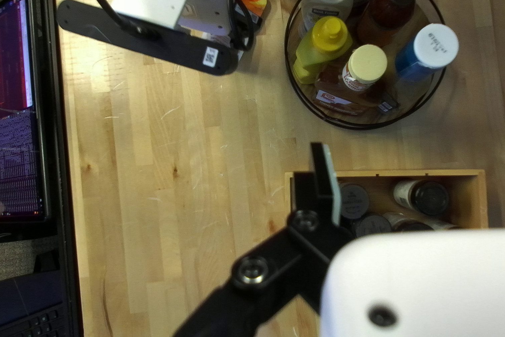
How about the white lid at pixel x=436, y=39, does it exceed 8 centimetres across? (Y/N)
N.
